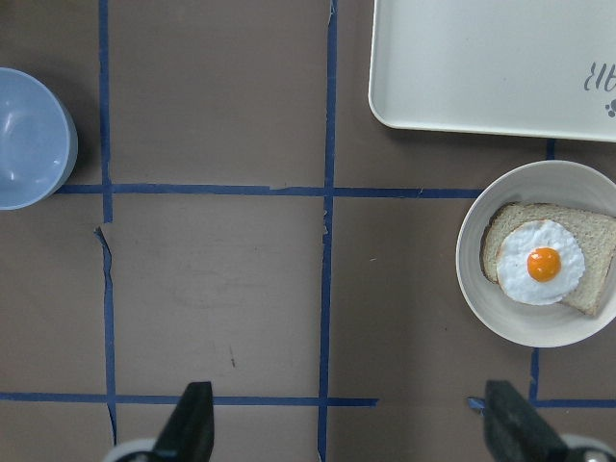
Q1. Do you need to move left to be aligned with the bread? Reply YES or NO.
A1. NO

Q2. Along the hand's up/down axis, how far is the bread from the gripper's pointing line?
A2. Up: 26 mm

